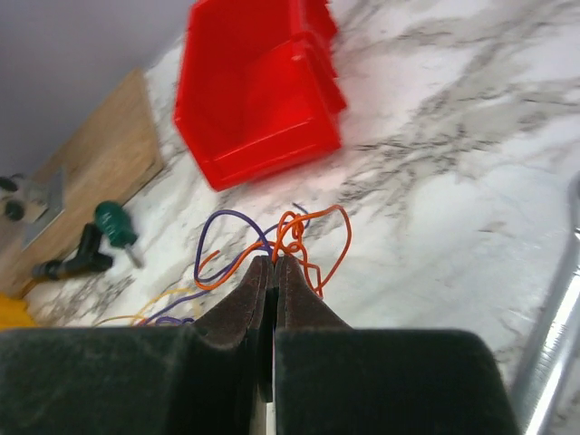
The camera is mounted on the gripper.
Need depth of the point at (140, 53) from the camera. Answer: About 0.523 m.
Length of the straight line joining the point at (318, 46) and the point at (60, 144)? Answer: About 0.545 m.
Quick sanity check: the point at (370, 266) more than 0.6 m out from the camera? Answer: No.
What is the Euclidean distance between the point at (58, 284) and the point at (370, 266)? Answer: About 0.406 m.
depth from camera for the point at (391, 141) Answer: About 0.259 m.
